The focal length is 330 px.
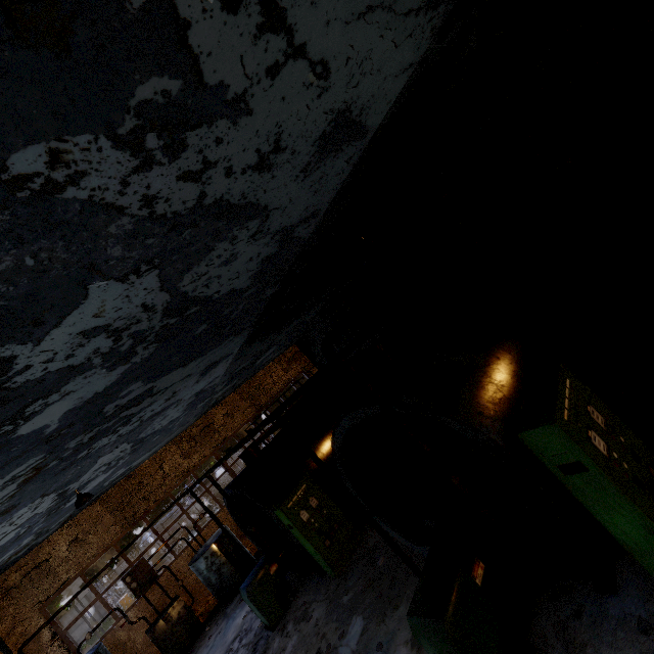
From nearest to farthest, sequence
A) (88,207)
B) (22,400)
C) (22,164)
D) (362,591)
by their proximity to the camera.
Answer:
(22,164) → (88,207) → (22,400) → (362,591)

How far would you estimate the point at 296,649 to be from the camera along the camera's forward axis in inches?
309

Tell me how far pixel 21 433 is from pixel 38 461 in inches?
71.6

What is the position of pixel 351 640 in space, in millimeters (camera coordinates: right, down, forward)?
(498, 6495, 6781)

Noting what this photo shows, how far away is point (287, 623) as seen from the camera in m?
9.00

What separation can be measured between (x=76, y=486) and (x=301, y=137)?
11678mm

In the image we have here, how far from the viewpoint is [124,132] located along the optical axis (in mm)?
2469

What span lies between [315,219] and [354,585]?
8.87 meters

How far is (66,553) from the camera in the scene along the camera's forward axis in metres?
12.9

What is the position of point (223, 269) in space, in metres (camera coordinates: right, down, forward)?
(-1.76, -0.98, 5.55)

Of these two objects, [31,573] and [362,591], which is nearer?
[362,591]

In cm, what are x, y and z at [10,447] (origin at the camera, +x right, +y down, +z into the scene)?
(-482, 183, 498)

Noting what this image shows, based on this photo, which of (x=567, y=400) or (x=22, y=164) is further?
(x=567, y=400)

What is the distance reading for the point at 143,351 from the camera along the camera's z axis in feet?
19.0

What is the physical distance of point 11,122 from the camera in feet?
6.33

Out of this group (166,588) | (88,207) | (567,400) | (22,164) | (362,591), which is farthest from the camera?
(166,588)

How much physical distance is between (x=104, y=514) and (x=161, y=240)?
15.7m

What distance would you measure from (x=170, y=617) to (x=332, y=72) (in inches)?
704

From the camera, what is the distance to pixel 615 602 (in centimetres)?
403

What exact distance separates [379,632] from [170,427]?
34.7 feet

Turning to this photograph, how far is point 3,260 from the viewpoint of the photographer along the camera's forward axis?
8.41ft

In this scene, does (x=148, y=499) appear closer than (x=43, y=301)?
No

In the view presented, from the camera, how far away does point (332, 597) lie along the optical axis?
8438 millimetres
